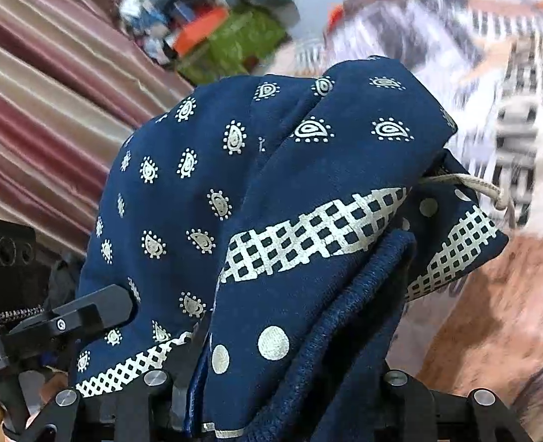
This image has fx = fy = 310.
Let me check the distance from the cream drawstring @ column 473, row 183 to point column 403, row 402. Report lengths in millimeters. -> The cream drawstring @ column 473, row 183 and point column 403, row 402 sit about 82 millimeters from each other.
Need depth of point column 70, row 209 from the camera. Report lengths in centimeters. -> In camera coordinates, point column 70, row 209 has a depth of 140.0 centimeters.
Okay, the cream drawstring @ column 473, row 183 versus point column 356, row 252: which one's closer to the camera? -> Looking at the cream drawstring @ column 473, row 183 and point column 356, row 252, what sits nearer the lens is point column 356, row 252.
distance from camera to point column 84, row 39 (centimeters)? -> The estimated depth of point column 84, row 39 from the camera is 125.5 centimeters.
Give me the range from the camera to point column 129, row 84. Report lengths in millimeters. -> The range from the camera to point column 129, row 84 is 1457 millimeters.
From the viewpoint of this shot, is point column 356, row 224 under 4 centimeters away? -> no
